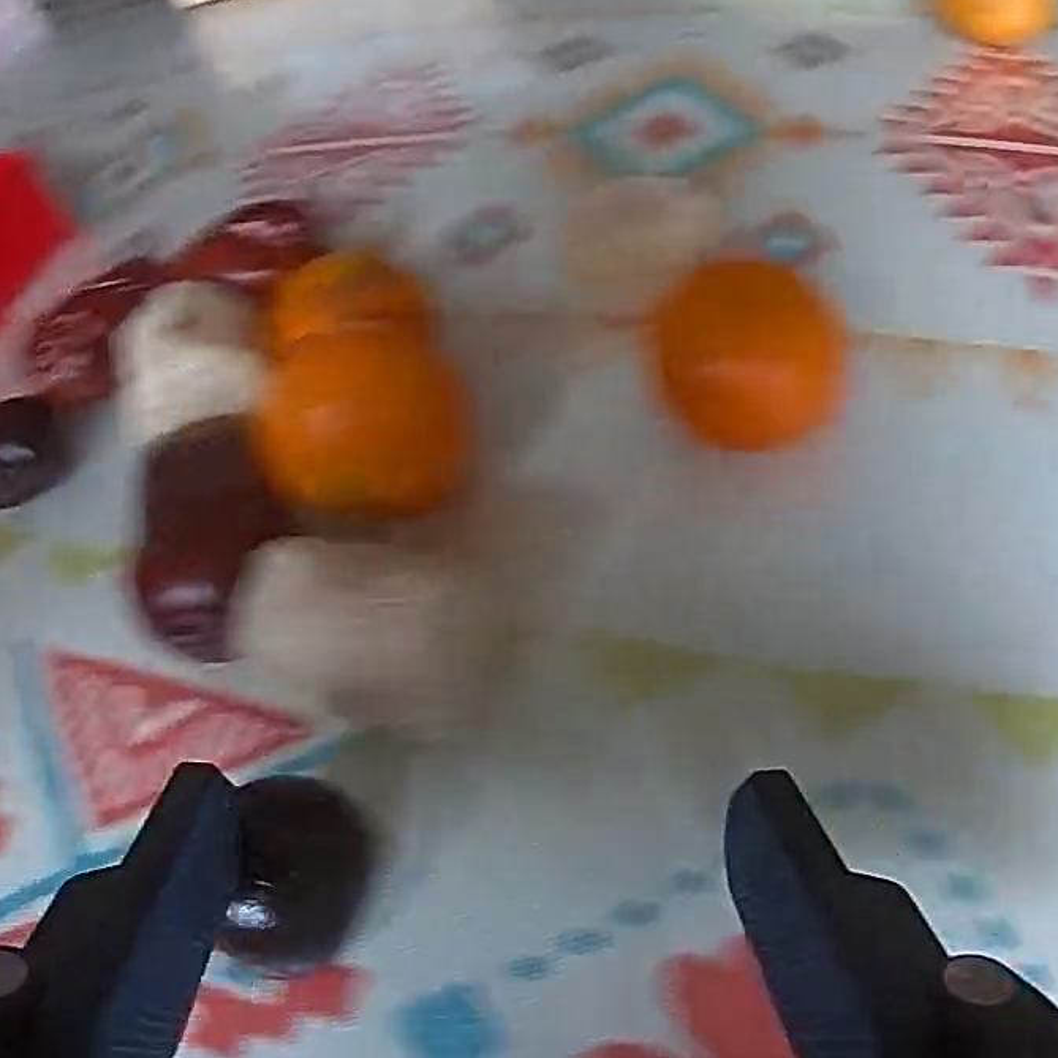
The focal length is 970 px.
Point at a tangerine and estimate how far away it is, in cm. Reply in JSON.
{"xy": [742, 334], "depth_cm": 14.8}
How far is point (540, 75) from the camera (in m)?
0.266
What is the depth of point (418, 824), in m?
0.145
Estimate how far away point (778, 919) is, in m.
0.092
